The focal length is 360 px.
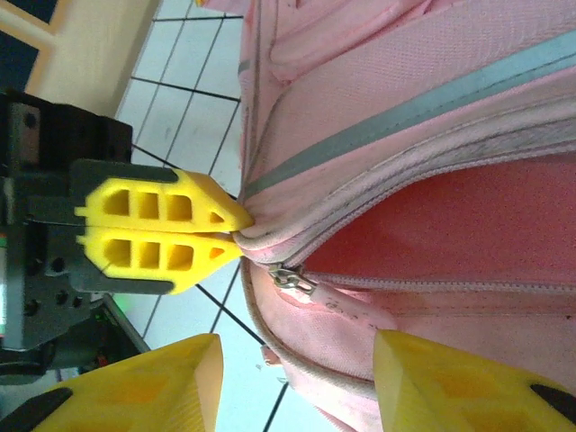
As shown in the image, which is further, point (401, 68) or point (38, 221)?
point (401, 68)

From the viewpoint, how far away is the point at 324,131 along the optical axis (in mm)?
172

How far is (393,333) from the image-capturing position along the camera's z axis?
0.086 m

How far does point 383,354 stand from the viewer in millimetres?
83

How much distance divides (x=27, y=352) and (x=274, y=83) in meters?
0.370

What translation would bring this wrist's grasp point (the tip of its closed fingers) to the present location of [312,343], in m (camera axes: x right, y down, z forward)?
(0.008, 0.015, 0.049)

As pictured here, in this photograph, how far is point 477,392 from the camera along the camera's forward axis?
0.067m

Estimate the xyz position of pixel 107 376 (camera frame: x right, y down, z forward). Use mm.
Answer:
(-35, 31, 69)

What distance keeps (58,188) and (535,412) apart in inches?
6.11

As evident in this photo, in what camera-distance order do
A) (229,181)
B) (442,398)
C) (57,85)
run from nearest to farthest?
(442,398)
(229,181)
(57,85)

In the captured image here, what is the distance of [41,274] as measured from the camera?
0.464ft

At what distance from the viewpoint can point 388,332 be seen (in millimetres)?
86

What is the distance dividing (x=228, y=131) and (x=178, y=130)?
10.2 cm

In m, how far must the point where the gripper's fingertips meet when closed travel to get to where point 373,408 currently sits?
0.063

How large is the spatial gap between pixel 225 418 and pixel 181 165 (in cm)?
28.6

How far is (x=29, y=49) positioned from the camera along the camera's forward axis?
556 millimetres

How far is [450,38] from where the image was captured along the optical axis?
14.9cm

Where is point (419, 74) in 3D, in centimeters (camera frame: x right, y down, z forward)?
(5.6, -6.2, 15.0)

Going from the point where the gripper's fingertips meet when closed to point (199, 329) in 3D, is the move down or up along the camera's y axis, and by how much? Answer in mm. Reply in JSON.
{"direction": "down", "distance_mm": 77}

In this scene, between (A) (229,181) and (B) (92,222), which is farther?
(A) (229,181)

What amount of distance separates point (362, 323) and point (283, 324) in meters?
0.042

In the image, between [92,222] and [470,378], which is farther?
[92,222]

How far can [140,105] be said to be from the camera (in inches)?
21.56

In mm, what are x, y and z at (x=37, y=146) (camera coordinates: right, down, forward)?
(-106, -31, 149)

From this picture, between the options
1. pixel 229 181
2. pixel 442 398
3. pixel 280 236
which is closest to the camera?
pixel 442 398

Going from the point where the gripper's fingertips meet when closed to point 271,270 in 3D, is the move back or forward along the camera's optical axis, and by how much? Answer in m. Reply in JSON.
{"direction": "forward", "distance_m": 0.039}
